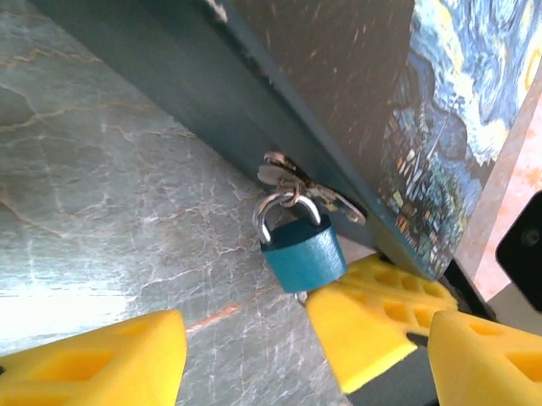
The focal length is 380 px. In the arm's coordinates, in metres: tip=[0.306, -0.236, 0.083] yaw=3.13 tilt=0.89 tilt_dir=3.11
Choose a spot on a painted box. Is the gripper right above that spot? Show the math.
Painted box: pixel (451, 83)
Spot straight below the gripper: (153, 232)
Offset right in the image ~ 0.061 m
Offset up in the image ~ 0.051 m
Image right, in the arm's axes = (cos(yaw), sin(yaw)) = (cos(3.13), sin(3.13)) = (-1.000, 0.012)
Image up, in the arm's axes = (-sin(yaw), cos(yaw)) = (-0.012, -1.000)
Move = offset right * image right + offset up * image up = 0.061 * (-1.000, 0.012) + 0.051 * (-0.012, -1.000) = (-0.062, -0.050) m
Goal = tip + move = (0.306, -0.236) + (-0.062, -0.050) = (0.244, -0.286) m
Length of the move = sqrt((-0.062)**2 + (-0.050)**2) = 0.080 m
Lined up (within 0.02 m)? 0.080 >= 0.02, so no
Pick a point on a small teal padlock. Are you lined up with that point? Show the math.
Small teal padlock: pixel (302, 254)
Spot straight below the gripper: (153, 232)
Offset right in the image ~ 0.023 m
Offset up in the image ~ 0.001 m
Image right, in the arm's axes = (cos(yaw), sin(yaw)) = (cos(3.13), sin(3.13)) = (-1.000, 0.012)
Image up, in the arm's axes = (-sin(yaw), cos(yaw)) = (-0.012, -1.000)
Move = offset right * image right + offset up * image up = 0.023 * (-1.000, 0.012) + 0.001 * (-0.012, -1.000) = (-0.023, -0.001) m
Goal = tip + move = (0.306, -0.236) + (-0.023, -0.001) = (0.283, -0.237) m
Length of the move = sqrt((-0.023)**2 + (-0.001)**2) = 0.023 m
Lined up (within 0.02 m)? 0.023 >= 0.02, so no
